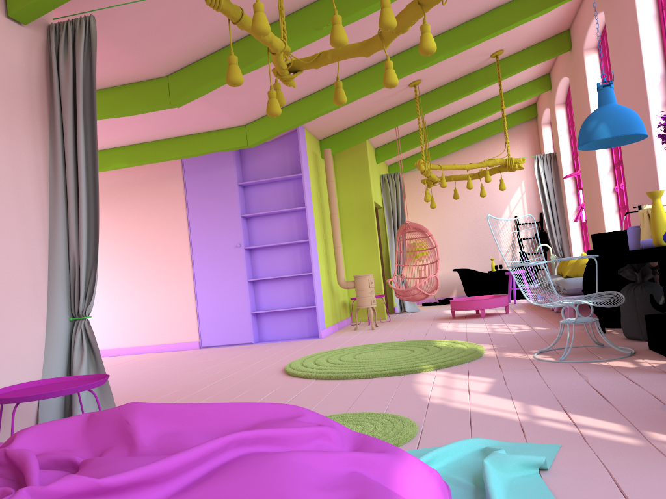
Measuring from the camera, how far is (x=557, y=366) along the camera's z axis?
433cm

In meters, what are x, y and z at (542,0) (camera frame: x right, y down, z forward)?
(2.43, -2.97, 6.71)

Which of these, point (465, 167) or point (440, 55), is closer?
point (440, 55)

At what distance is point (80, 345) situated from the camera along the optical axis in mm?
3700

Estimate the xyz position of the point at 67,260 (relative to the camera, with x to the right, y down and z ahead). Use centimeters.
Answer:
(-172, 3, 374)

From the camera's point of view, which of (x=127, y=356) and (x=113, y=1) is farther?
(x=127, y=356)

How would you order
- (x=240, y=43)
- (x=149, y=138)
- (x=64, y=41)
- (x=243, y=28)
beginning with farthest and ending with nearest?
(x=149, y=138), (x=240, y=43), (x=64, y=41), (x=243, y=28)

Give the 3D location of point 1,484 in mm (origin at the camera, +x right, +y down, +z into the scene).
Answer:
(-865, 596, 1506)

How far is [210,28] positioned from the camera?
5014mm

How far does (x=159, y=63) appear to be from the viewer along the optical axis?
17.3 ft

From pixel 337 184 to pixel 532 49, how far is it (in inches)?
150

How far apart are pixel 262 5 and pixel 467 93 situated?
6482 mm

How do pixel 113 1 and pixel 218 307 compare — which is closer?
pixel 113 1

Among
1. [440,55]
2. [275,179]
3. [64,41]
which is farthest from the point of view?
[275,179]

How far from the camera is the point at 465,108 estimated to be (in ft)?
35.3

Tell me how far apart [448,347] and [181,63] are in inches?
145

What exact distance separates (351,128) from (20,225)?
6450 millimetres

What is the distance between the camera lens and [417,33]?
6714 mm

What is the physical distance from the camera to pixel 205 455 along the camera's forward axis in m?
1.46

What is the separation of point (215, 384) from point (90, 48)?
9.57 feet

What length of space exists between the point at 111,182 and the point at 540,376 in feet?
23.3

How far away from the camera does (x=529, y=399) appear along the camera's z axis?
3.41 metres

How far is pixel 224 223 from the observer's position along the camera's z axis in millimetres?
8394
